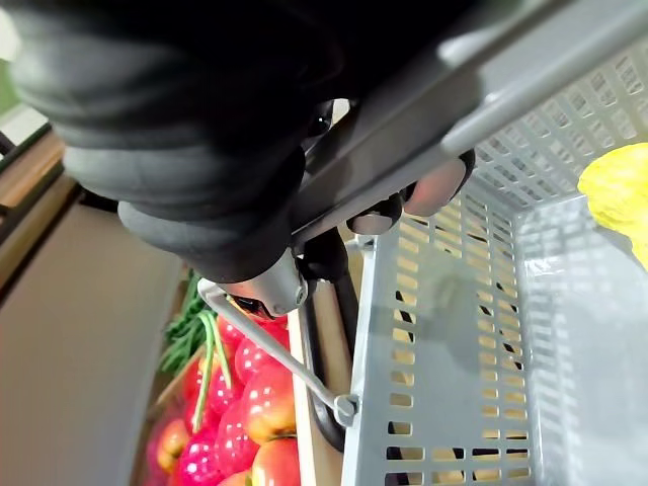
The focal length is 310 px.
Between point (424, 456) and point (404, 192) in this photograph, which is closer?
point (404, 192)

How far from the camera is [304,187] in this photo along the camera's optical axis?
3.22 inches

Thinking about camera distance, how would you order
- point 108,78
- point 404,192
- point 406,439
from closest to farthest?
point 108,78 → point 404,192 → point 406,439

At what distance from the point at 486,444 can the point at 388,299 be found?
138mm

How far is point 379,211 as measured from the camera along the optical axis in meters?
0.101

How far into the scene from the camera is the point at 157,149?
48mm

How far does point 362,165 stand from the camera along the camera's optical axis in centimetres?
6.9

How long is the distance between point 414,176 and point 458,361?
21.2cm

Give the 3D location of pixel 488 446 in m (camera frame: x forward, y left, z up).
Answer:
(0.225, -0.127, -0.142)

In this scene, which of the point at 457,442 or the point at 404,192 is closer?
the point at 404,192

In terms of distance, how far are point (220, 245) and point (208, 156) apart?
0.022m

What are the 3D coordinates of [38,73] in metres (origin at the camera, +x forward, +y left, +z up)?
(0.038, 0.036, 0.023)

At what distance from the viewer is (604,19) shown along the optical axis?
4.0cm

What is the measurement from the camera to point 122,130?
4.4cm

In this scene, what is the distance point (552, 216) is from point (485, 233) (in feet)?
0.206

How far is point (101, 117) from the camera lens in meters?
0.042

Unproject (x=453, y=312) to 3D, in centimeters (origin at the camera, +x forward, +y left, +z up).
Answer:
(24.1, -10.8, -4.6)

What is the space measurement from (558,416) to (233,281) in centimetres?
29.3

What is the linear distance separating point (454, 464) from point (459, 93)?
0.241 meters

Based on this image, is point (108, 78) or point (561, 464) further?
point (561, 464)

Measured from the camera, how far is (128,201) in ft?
0.200

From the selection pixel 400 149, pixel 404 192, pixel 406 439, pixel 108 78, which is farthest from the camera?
pixel 406 439

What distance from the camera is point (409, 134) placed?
61 millimetres
